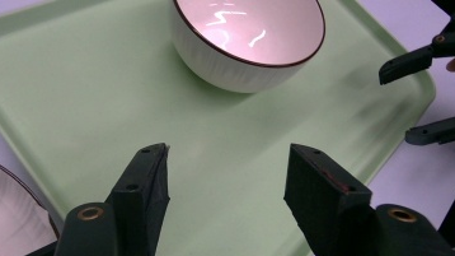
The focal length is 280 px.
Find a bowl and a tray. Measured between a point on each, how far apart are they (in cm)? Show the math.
Bowl: pixel (247, 41), depth ~ 24.0 cm
Tray: pixel (85, 88), depth ~ 20.1 cm
Gap in the image plane ~ 13.4 cm
Depth gap = 24.0 - 20.1 = 3.9 cm
Straight-line distance = sqrt(gap in the image plane**2 + depth gap**2) = sqrt(13.4**2 + 3.9**2) = 14.0 cm
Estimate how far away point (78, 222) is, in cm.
6.7
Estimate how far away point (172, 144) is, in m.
0.204
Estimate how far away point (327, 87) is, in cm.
27.4
